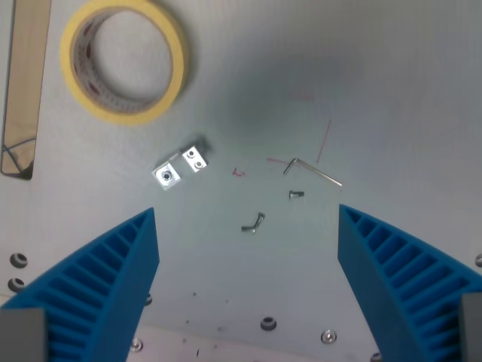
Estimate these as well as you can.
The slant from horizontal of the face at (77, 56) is 87°.
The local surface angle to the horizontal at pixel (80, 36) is 85°.
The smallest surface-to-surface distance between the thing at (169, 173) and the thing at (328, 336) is 236 mm.
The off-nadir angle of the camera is 19°.
